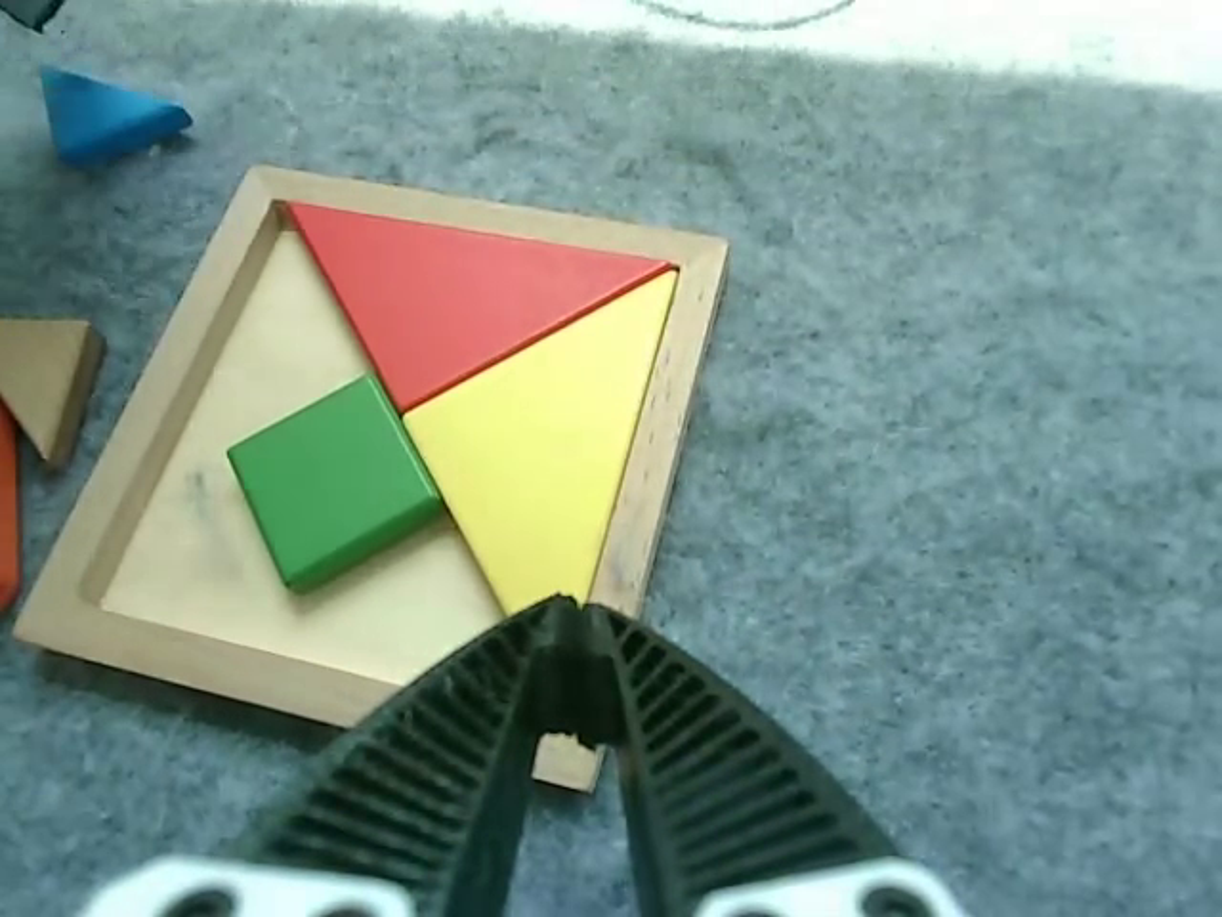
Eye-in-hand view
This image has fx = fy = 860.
If the yellow triangle seen at (545, 469) slid into the green square, which way would the green square get knocked from the camera's view, left or right?
left
As a shutter curtain closes across the frame starting from the left, which is hidden last, the brown triangle seen at (50, 377) or the green square?
the green square
If this photo were flipped upside down, would the green square appear below the red triangle seen at (449, 291)?
no
If we keep only the pixel columns to the right of the red triangle seen at (449, 291)'s center, is the brown triangle seen at (50, 377)'s center kept?
no
Which image direction, left or right, takes a centred tool away from the blue triangle seen at (105, 117)?
right
